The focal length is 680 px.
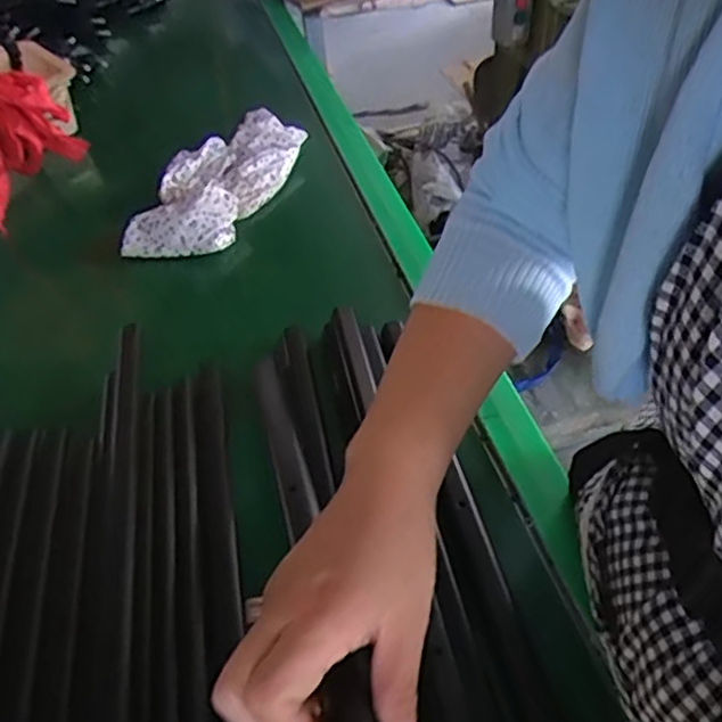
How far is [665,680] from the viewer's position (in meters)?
0.321

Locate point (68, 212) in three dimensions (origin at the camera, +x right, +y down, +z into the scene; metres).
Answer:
(-0.455, -0.231, 1.053)

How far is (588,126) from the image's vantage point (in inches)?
11.66

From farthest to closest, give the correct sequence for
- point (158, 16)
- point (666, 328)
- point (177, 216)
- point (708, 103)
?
point (158, 16) > point (177, 216) > point (666, 328) > point (708, 103)

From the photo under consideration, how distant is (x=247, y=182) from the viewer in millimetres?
796

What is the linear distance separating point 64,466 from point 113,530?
75mm

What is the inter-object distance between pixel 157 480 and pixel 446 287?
0.922 feet

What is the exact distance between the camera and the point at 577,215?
332mm

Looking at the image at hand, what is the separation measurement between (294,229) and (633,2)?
916 millimetres

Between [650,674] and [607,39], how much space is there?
0.956 feet

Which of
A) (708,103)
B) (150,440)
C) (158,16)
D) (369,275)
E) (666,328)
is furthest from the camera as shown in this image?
(369,275)

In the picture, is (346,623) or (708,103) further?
(346,623)

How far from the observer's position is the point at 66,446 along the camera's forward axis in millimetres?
555

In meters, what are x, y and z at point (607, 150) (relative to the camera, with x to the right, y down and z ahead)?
(0.109, -0.093, 0.298)

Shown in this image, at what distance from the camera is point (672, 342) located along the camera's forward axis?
10.52 inches

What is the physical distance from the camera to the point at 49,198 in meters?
0.970

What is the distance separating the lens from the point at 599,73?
0.911 feet

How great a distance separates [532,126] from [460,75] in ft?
8.306

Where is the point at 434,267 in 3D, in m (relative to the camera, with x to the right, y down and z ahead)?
(0.043, -0.056, 0.399)

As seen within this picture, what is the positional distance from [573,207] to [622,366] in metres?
0.081

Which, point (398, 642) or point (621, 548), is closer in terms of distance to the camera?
point (398, 642)

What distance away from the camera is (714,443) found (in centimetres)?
24.8
